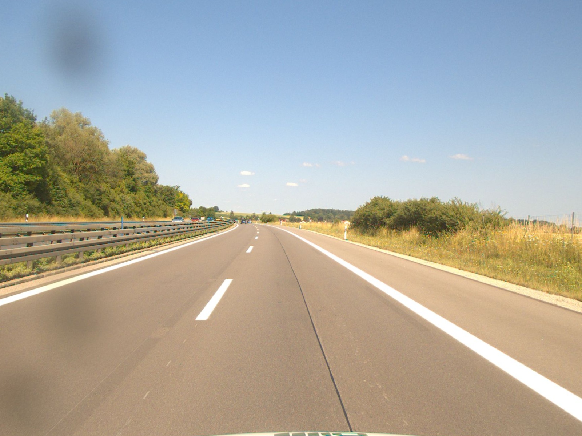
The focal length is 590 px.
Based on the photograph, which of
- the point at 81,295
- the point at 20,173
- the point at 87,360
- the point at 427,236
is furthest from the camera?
the point at 20,173

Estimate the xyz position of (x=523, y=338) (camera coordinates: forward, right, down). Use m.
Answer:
(7.71, 3.05, 1.51)

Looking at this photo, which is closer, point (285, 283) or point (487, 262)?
point (285, 283)

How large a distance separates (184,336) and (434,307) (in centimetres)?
495

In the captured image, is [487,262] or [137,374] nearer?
[137,374]

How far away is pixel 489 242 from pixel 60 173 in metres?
61.7

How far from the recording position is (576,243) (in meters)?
18.0

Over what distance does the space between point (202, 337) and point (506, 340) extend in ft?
12.8

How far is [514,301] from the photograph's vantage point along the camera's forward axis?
11476 millimetres

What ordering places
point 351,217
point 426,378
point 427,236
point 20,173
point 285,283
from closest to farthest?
point 426,378 < point 285,283 < point 427,236 < point 20,173 < point 351,217

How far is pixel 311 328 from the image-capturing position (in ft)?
26.9

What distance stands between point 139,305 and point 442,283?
25.2 ft

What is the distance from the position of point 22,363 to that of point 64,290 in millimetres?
6162

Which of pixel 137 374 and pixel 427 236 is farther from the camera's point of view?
pixel 427 236

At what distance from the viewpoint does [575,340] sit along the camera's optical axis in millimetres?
7640

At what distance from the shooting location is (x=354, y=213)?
6457cm

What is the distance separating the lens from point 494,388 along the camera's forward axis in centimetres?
550

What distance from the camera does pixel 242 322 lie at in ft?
28.1

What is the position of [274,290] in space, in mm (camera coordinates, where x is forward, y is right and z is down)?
(12491, -342, 1473)

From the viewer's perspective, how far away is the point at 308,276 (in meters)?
15.6

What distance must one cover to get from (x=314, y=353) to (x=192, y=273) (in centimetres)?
987

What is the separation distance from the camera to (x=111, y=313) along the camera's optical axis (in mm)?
9268

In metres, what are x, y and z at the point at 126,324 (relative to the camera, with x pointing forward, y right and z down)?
(8.37, -2.34, 1.45)
